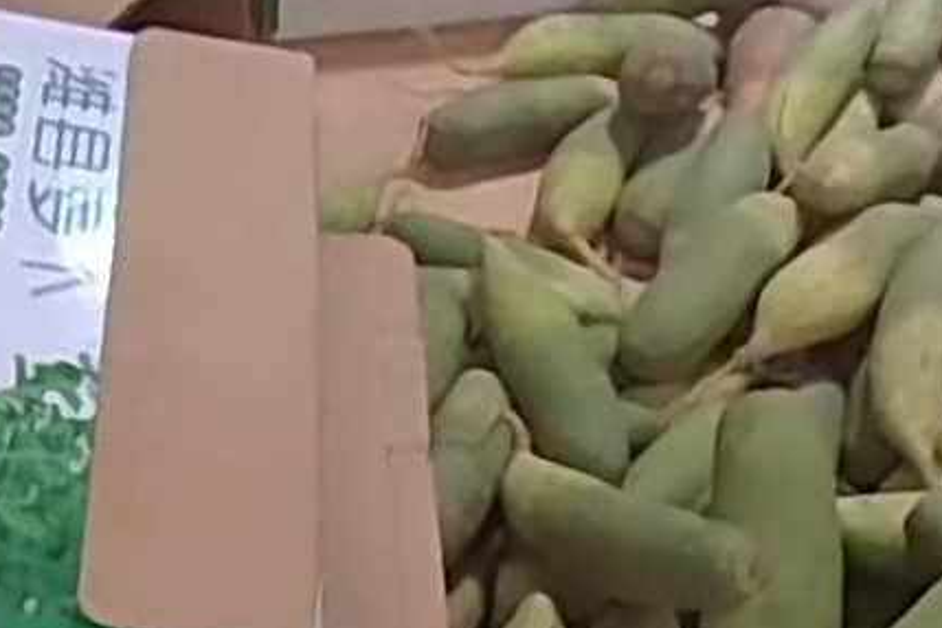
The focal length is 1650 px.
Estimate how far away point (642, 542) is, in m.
0.83
